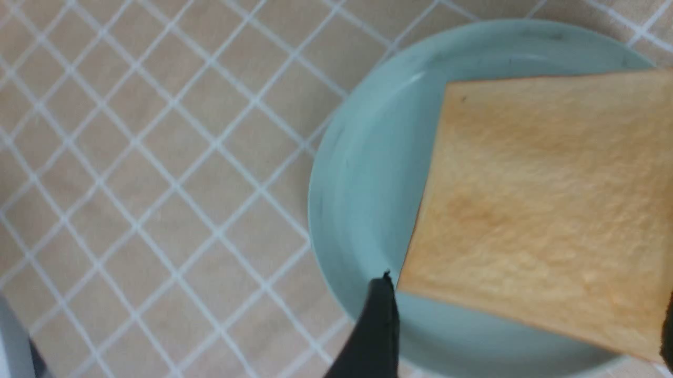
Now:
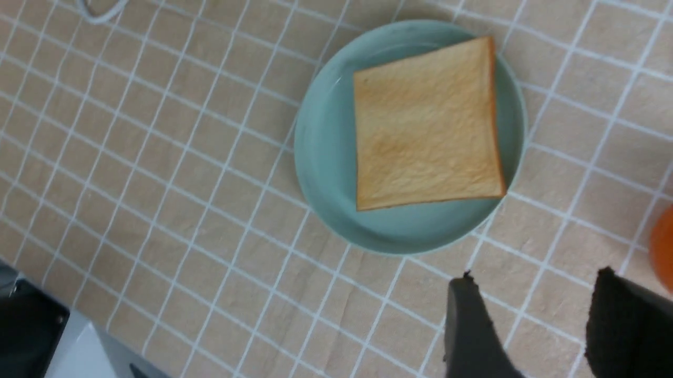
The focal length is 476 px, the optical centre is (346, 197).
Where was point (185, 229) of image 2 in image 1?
[136, 204]
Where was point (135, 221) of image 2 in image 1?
[77, 172]
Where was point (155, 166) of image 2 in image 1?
[126, 106]
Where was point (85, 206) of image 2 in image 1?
[27, 129]
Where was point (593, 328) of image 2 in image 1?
on the gripper
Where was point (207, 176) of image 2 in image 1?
[188, 146]
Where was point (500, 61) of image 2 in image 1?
out of view
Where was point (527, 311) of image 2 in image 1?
out of view
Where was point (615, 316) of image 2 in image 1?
on the gripper
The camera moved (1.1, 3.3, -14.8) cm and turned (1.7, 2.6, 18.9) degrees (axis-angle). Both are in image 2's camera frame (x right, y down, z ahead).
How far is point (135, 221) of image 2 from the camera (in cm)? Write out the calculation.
Same point in image 1: (77, 172)
Lens distortion: small
With the camera's turn undone = (77, 172) rotated by (-1.7, -2.6, -18.9) degrees = (57, 280)
Shift in x = 57 - 135 = -78 px
Pixels from centre = 57 - 346 = -289 px
Depth = (focal length · move right - pixels from centre · move ahead) / shift = (476 · 1.1 - (-289) · (-14.8)) / (-78) = (523.6 - 4277.2) / (-78) = -3753.6 / (-78) = 48.1 cm
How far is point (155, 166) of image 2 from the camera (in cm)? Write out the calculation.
Same point in image 1: (126, 106)
Lens distortion: small
With the camera's turn undone = (126, 106) rotated by (-1.7, -2.6, -18.9) degrees = (84, 199)
Shift in x = 84 - 155 = -71 px
Pixels from centre = 84 - 346 = -262 px
Depth = (focal length · move right - pixels from centre · move ahead) / shift = (476 · 1.1 - (-262) · (-14.8)) / (-71) = (523.6 - 3877.6) / (-71) = -3354 / (-71) = 47.2 cm
